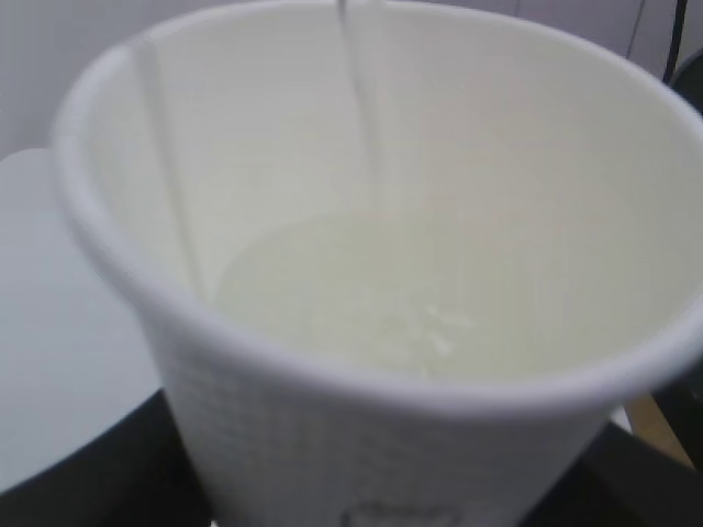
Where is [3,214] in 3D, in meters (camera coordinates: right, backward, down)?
(-0.310, -0.486, -0.028)

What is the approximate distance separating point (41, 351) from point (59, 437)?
0.074m

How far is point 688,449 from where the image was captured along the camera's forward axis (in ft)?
1.010

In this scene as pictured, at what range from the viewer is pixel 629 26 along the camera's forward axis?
67.4 cm

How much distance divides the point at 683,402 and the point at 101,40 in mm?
561

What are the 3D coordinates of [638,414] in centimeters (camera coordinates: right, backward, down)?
(17.2, -32.7, 10.1)

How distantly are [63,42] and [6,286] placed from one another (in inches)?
9.64

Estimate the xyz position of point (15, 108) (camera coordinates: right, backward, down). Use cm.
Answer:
(-32.5, -52.9, -13.3)

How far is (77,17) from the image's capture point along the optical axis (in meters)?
0.509

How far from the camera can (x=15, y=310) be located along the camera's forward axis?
15.58 inches

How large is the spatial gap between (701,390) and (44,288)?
1.478 ft

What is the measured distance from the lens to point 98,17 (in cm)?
51.5

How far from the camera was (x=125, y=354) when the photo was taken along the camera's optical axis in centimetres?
36.6

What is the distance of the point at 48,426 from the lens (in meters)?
0.324

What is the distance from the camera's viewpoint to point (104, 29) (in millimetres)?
522

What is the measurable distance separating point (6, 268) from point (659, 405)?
18.69 inches

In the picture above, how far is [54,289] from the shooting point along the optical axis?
413 millimetres
